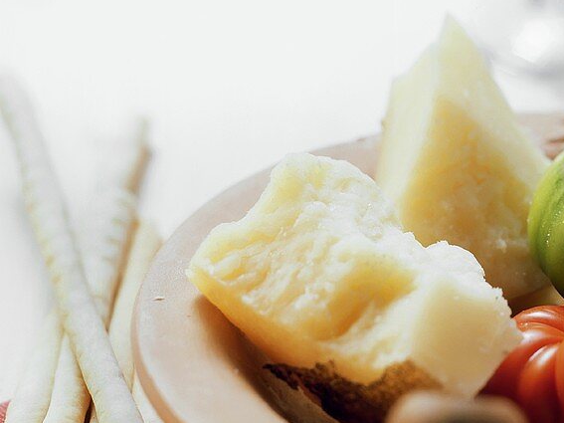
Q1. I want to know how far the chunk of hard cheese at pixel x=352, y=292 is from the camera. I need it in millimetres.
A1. 546 millimetres

